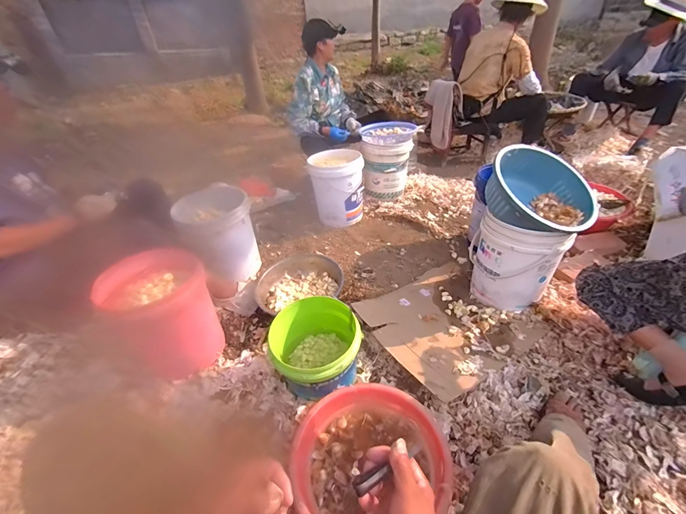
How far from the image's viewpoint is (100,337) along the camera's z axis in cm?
123.4

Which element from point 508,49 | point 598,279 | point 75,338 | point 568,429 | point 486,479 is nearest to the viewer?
point 486,479

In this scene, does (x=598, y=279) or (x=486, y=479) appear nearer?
(x=486, y=479)

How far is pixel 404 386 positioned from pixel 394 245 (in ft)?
2.800

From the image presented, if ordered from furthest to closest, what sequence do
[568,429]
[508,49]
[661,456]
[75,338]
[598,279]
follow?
1. [508,49]
2. [75,338]
3. [598,279]
4. [661,456]
5. [568,429]

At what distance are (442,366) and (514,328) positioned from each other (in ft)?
1.123

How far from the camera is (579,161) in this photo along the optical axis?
7.470 feet

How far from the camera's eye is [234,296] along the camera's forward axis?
1362 millimetres

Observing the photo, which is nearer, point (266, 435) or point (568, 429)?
point (568, 429)

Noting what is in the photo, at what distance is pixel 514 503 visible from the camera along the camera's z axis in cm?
38.8

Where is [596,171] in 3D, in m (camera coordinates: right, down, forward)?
(1.702, -0.577, 2.020)

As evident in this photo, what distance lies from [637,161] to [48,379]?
3.294 metres

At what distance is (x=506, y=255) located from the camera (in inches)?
42.66

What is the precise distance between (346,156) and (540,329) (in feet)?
4.270

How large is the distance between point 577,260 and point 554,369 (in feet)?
2.393

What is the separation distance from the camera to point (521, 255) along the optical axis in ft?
3.438

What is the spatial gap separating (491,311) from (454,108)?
177.9 cm

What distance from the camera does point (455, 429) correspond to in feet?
2.789

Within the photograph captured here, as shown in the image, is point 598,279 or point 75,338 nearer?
point 598,279

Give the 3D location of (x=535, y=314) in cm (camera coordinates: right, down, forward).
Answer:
(74.4, 22.4, 116.6)

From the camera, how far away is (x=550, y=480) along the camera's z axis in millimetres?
396

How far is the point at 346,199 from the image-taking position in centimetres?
174.5

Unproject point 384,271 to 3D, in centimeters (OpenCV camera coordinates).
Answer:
(20.8, 7.4, 150.4)
